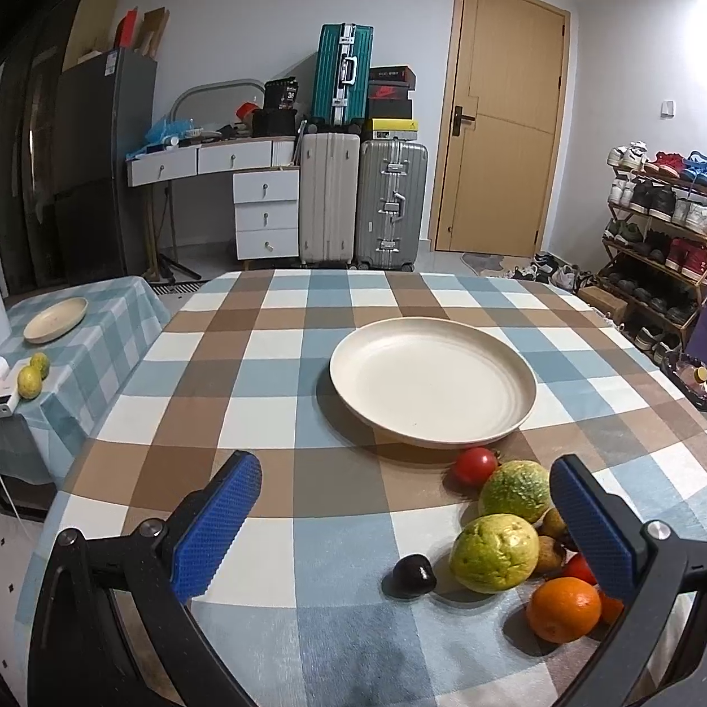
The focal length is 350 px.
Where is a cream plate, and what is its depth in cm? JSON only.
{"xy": [434, 382], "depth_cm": 34.6}
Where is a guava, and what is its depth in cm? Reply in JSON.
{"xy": [494, 552], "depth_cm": 15.5}
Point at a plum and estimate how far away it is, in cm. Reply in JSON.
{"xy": [414, 575], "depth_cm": 16.4}
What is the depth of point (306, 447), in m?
0.261
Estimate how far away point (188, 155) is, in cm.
127.2
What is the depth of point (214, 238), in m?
1.943
